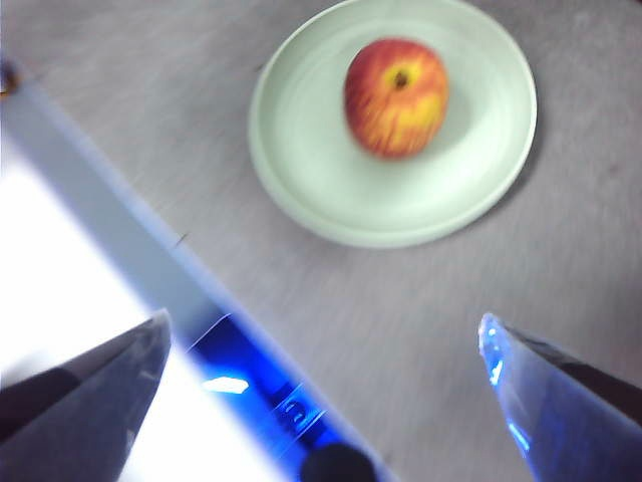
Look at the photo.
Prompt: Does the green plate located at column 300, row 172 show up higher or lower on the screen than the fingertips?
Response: In the picture, the green plate located at column 300, row 172 appears higher than the fingertips.

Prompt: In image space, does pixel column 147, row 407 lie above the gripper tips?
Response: No.

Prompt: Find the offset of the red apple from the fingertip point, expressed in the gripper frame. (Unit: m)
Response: Estimate: 0.041 m right, 0.054 m up and 0.170 m forward.

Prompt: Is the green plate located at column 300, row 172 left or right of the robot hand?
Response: I'm going with left.

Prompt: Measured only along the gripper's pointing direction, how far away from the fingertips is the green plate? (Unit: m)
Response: Around 0.229 m forward.

